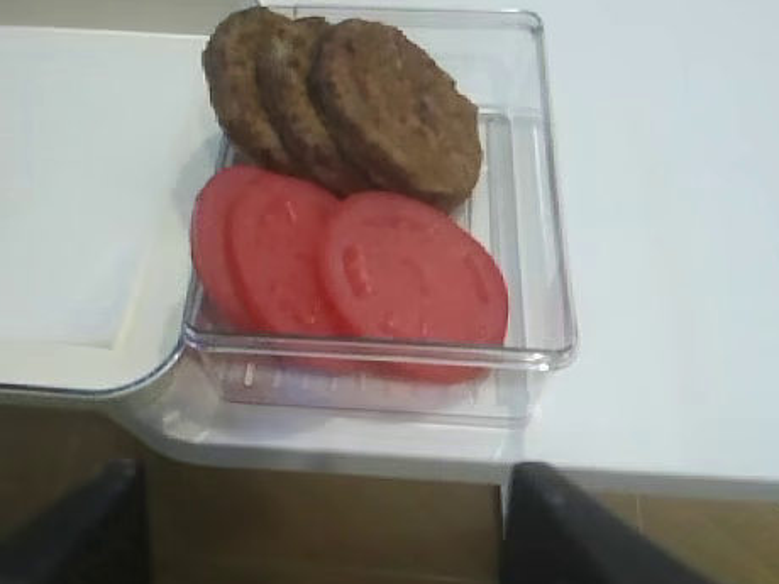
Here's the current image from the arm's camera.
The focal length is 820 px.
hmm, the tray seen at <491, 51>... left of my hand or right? right
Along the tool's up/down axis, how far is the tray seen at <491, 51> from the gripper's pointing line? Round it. 5 cm up
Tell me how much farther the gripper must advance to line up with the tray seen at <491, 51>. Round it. 36 cm
